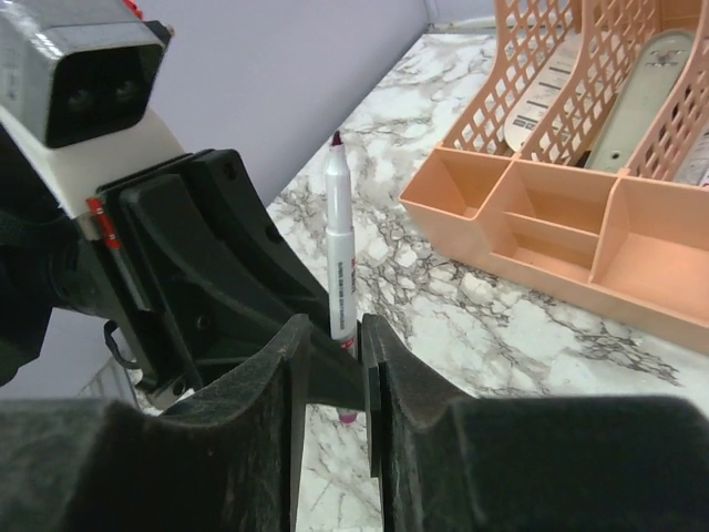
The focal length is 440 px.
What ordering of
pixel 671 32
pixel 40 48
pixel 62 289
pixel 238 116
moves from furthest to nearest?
pixel 238 116
pixel 671 32
pixel 62 289
pixel 40 48

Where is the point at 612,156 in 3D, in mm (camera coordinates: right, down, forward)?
(211, -92, 356)

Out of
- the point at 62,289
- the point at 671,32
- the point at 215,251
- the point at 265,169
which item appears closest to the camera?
the point at 215,251

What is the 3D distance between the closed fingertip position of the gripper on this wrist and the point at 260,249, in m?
0.054

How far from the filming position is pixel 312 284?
0.620 feet

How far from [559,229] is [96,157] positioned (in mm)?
297

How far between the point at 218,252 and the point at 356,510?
27.7 cm

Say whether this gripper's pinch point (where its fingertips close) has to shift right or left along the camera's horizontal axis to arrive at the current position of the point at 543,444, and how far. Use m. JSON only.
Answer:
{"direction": "right", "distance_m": 0.021}

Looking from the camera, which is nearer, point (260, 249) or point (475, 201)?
point (260, 249)

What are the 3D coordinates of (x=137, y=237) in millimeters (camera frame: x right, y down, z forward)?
(-79, -11, 156)

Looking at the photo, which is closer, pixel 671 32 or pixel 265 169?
pixel 671 32

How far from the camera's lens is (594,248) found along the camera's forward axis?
1.031 ft

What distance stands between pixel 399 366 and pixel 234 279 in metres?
0.095

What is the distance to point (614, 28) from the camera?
1.239ft

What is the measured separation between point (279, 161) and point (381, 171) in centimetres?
20.1

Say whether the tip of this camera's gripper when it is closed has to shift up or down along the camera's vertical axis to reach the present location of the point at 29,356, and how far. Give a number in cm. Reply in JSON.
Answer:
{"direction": "down", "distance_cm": 2.8}

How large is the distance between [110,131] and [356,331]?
12.1 cm

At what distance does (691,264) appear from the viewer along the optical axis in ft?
0.959

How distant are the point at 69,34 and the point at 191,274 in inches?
3.22

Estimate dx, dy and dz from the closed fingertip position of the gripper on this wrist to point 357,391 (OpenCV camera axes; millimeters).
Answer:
(7, 30, 21)

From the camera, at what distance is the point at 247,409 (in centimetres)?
6.9

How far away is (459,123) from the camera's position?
0.406m

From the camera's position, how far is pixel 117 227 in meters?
0.154

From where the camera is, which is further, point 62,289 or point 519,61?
point 519,61

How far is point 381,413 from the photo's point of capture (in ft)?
0.242

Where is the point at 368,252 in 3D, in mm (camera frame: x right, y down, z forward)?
(14, -18, 503)

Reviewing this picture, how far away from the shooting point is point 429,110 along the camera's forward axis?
0.590m
